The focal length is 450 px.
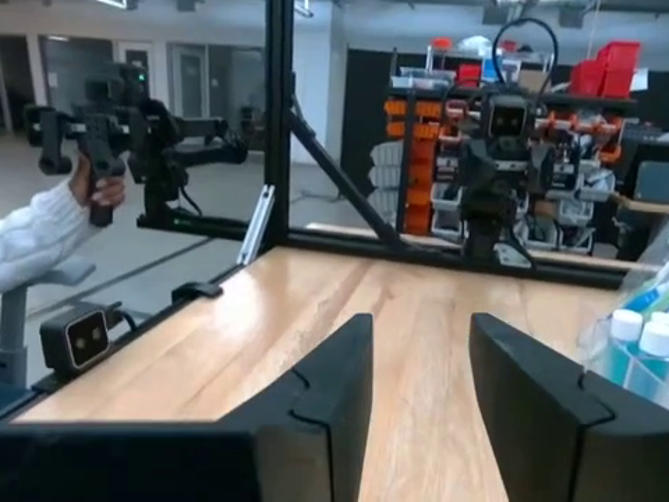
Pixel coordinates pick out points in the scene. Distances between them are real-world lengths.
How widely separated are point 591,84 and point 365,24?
3004 mm

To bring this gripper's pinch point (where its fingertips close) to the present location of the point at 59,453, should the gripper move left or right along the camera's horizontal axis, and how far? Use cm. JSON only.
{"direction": "left", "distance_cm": 4.2}

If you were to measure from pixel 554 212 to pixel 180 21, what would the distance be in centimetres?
412.1

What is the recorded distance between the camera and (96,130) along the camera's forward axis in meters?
0.615

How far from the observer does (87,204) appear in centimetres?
65.3

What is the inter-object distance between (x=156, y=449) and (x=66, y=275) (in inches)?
29.58

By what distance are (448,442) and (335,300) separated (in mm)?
281

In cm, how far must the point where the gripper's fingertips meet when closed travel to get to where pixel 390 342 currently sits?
40.8

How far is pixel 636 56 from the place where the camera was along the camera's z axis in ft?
6.153

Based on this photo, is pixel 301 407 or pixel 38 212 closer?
pixel 301 407

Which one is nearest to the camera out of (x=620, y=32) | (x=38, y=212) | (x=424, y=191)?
(x=38, y=212)

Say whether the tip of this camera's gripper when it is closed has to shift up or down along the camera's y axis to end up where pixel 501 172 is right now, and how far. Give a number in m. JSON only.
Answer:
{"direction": "up", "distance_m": 0.119}

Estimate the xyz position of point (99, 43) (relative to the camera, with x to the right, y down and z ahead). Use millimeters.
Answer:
(-2328, -2066, 4686)

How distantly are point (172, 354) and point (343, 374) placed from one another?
0.436 meters

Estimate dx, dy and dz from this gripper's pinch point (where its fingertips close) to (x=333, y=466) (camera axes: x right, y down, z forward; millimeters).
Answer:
(-21, 10, -48)

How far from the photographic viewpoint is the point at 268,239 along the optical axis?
81.6cm

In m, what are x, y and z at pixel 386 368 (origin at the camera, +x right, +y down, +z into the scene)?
(0.054, 0.120, 0.455)

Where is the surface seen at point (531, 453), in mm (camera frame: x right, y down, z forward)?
(32, 33, 69)

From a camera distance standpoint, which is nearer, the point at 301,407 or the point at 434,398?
the point at 301,407

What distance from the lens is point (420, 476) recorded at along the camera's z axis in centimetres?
32.1

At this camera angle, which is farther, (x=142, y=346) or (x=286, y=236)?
(x=286, y=236)

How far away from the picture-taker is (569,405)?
0.194ft

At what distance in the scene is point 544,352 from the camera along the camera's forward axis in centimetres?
7.8

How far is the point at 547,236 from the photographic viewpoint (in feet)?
7.126

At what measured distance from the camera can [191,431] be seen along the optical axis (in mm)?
35

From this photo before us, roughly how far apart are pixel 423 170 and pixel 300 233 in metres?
2.040

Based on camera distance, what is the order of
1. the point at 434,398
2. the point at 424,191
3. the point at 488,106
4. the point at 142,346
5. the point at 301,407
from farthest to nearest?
the point at 424,191 → the point at 488,106 → the point at 142,346 → the point at 434,398 → the point at 301,407
